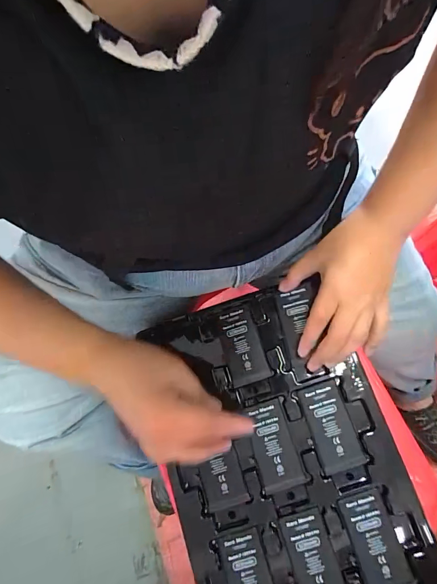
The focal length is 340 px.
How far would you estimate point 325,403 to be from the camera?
344mm

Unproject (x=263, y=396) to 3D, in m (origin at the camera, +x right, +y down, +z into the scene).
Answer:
(0.050, 0.113, 0.357)

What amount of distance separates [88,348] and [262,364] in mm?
179

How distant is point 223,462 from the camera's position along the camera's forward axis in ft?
1.136

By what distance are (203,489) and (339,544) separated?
0.455 ft

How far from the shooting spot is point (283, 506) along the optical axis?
1.072 ft

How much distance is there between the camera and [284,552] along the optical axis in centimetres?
31.7

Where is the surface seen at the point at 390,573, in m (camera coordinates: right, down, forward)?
(0.158, 0.257, 0.296)

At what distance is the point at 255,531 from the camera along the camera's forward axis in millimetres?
325

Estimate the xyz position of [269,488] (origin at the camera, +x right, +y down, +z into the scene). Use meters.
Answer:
(0.053, 0.197, 0.333)

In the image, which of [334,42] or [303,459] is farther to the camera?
[303,459]

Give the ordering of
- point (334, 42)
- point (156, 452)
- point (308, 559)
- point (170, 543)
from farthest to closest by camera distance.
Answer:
point (170, 543) > point (308, 559) > point (156, 452) > point (334, 42)

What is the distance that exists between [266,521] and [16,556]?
897 mm

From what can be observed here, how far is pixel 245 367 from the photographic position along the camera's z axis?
14.45 inches

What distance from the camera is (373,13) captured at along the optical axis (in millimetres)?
129

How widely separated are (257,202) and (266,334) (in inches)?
6.04

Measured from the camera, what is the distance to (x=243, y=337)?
37.7 centimetres

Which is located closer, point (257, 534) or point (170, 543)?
point (257, 534)

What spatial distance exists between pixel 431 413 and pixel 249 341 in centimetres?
58.6

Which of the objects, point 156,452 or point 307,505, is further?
point 307,505

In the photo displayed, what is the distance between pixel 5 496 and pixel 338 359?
1017 millimetres

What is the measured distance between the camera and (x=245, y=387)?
0.362 meters

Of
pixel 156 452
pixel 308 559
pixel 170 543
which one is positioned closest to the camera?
pixel 156 452
